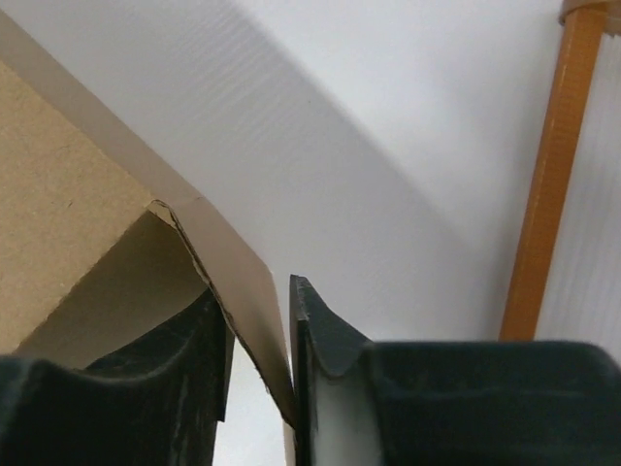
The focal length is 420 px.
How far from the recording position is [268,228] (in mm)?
268

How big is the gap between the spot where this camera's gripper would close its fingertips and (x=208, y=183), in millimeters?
129

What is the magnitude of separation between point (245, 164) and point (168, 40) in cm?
8.6

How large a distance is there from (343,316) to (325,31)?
0.597 feet

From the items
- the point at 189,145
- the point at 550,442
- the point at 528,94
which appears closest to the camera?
the point at 550,442

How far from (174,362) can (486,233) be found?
0.265 meters

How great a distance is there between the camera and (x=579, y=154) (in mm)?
293

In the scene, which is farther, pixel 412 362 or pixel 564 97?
pixel 564 97

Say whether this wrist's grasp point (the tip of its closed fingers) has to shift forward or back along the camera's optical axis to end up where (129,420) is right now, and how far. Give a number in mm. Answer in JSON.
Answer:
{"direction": "back", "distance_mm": 99}

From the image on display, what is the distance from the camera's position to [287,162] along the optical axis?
26.5 centimetres

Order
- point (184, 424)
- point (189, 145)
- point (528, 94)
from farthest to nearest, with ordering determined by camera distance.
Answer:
point (528, 94), point (189, 145), point (184, 424)

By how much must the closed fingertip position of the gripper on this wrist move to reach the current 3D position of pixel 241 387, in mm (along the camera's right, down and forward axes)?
(-31, 87, 133)

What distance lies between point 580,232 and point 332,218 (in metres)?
0.174

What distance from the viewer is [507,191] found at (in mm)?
291

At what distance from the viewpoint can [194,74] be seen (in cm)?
24.8

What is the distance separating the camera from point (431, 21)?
10.54 inches

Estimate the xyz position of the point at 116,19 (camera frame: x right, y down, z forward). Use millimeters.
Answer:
(-113, -125, 236)

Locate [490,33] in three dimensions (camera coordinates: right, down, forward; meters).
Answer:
(0.114, -0.127, 0.275)

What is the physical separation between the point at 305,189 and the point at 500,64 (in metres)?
0.150

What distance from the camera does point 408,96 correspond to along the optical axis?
0.272m

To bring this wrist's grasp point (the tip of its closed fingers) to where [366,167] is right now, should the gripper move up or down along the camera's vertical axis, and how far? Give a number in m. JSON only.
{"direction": "up", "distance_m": 0.060}

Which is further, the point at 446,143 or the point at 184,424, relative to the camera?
the point at 446,143

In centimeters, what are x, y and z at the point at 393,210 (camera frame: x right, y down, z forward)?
(5.4, -1.5, 28.0)

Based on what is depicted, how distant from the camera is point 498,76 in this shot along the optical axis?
0.280 meters

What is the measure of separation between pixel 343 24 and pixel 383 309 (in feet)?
0.603

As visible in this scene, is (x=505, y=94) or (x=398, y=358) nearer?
(x=398, y=358)

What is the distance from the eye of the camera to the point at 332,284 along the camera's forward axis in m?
0.281
